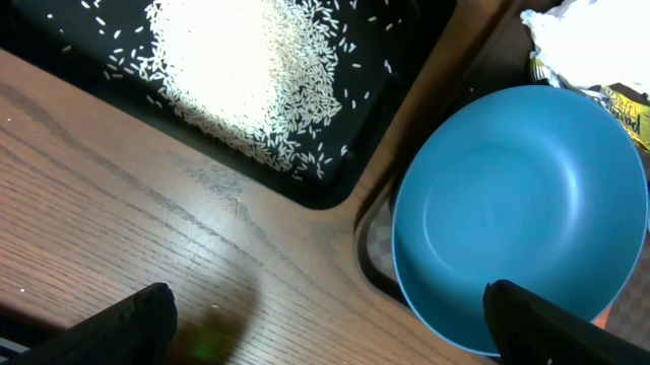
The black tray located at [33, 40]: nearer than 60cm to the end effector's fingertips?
yes
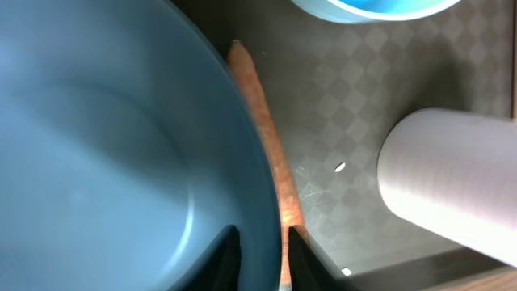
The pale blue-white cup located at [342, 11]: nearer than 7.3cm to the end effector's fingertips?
no
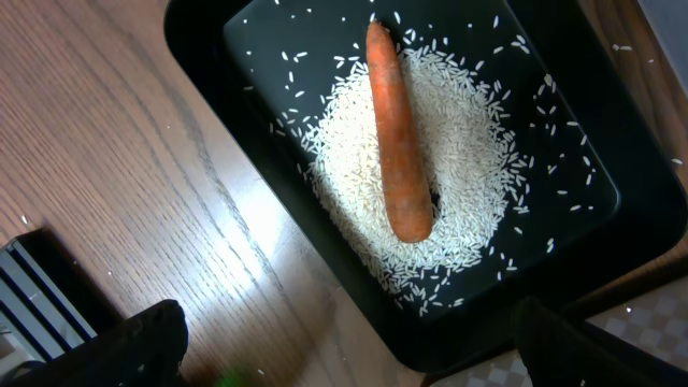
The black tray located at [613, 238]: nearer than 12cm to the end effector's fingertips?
no
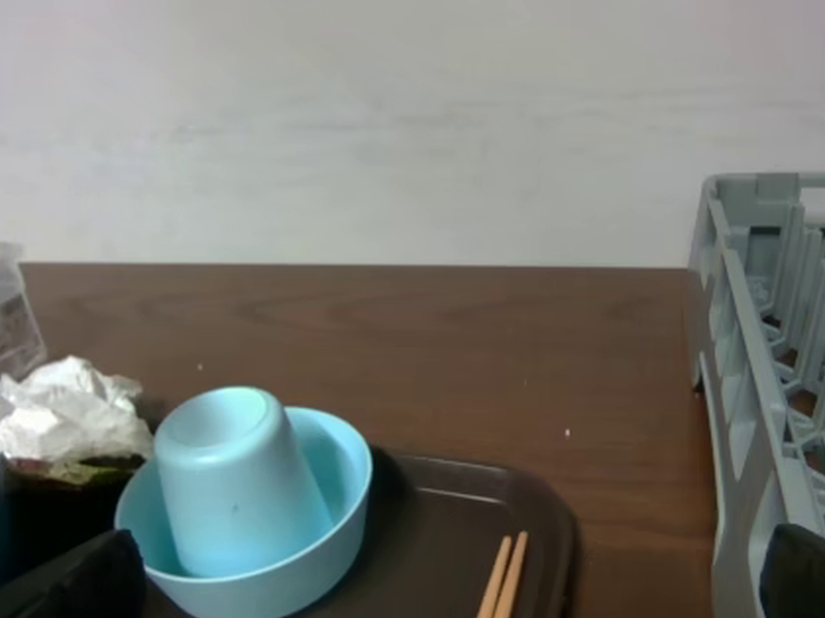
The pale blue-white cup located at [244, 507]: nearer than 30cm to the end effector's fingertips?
yes
